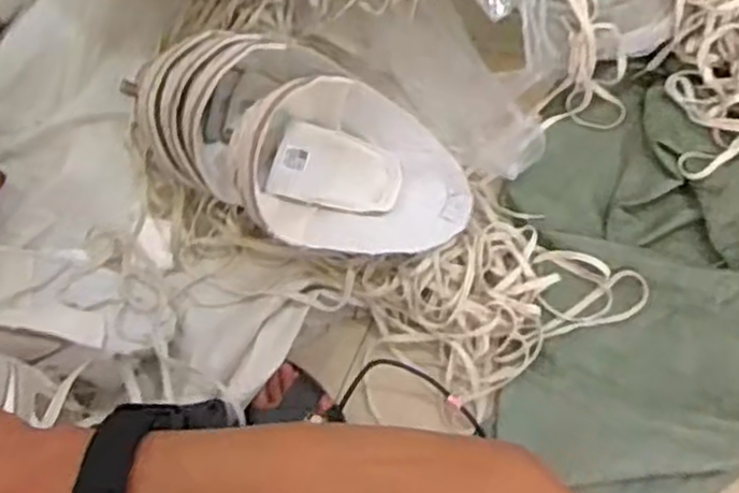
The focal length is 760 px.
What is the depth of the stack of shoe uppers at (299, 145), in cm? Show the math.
Edges: (155, 57), (449, 243)
Real size ≈ 34.9 cm
Size in pixels = √((449 - 155)² + (243 - 57)²) = 348 px
Distance from the camera = focal length · real size / size in pixels = 760 · 34.9 / 348 = 76.2 cm
